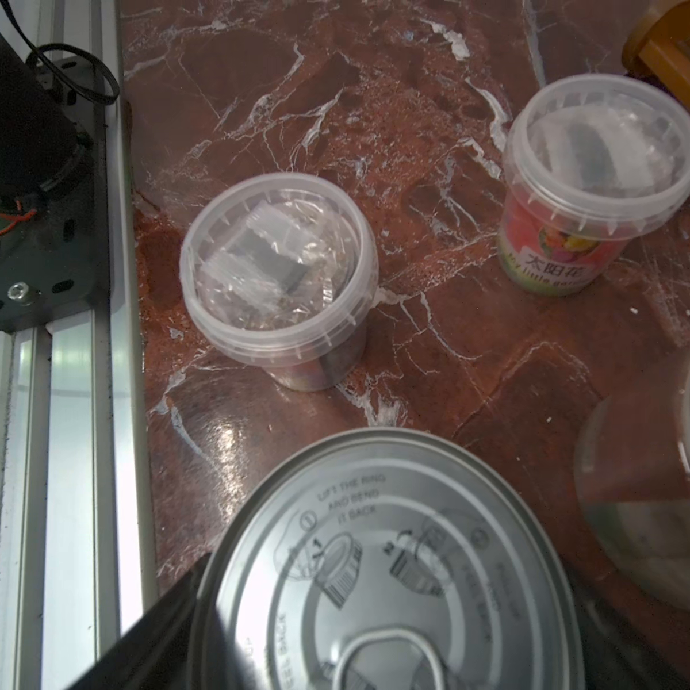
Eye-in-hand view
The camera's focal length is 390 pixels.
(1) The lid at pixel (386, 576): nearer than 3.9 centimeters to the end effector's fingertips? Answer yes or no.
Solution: yes
